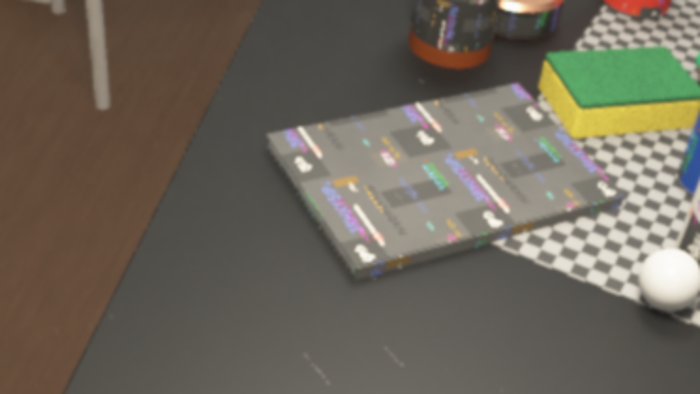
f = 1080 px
Depth reading at the sponge at pixel [620, 90]? Reply in plain English. 82.1 cm.
Depth reading at the spot at [533, 117]? Reply in plain English. 82.2 cm.
Depth reading at the book at pixel [440, 177]? Reply in plain English. 75.5 cm.
Depth reading at the spot at [689, 359]? Reply in plain English. 65.5 cm.
Depth reading at the can at pixel [528, 2]? Reply in plain English. 91.0 cm.
Depth reading at the spot at [646, 207]? Reply in plain English. 76.8 cm.
Is the spot at [565, 15] set back farther from the camera than the spot at [595, 74]? yes
camera to the spot at [318, 177] distance pls
Reply in plain English. Close to 74.3 cm.
